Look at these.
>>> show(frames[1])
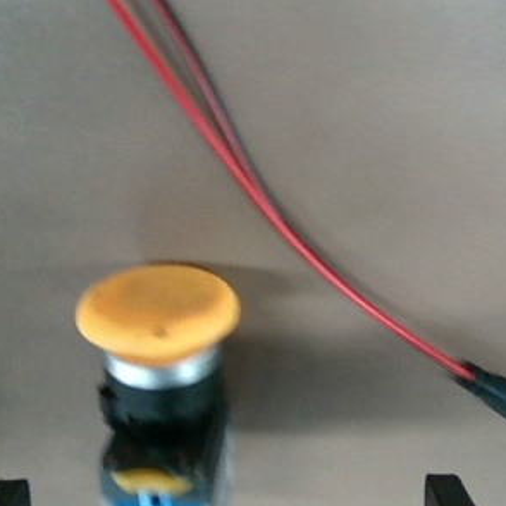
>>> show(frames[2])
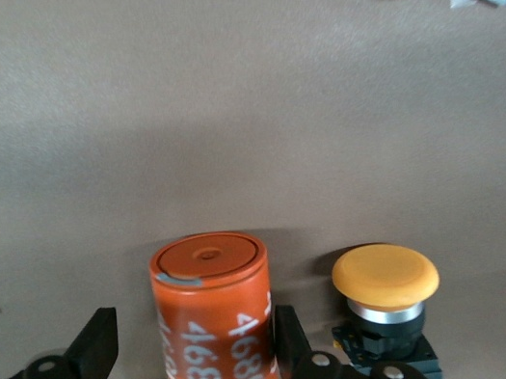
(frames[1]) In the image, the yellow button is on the left.
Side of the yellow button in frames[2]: right.
